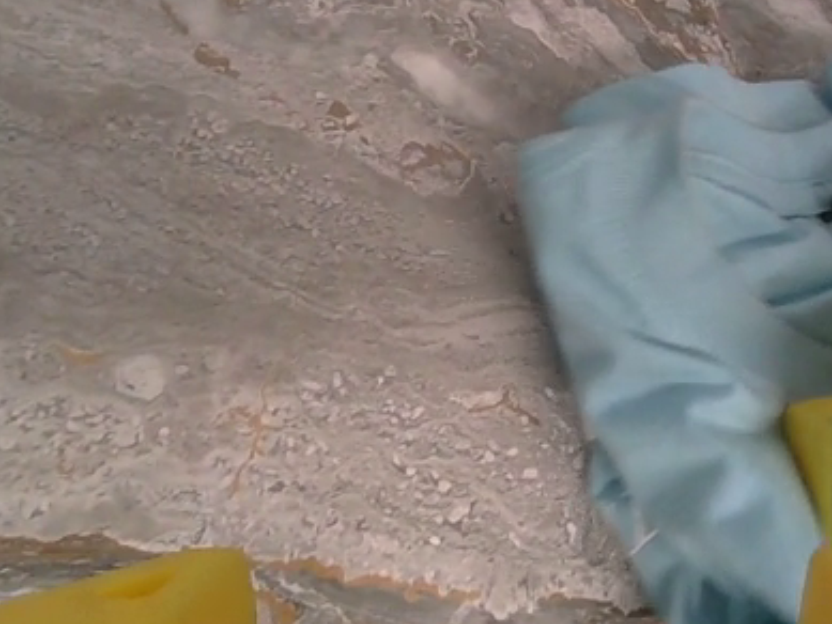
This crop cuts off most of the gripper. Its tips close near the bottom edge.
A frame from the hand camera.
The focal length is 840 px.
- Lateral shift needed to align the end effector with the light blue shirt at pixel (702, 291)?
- right by 4.6 cm
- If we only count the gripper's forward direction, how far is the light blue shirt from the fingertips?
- 12.9 cm
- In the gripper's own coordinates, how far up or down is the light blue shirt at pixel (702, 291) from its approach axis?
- down by 2.6 cm
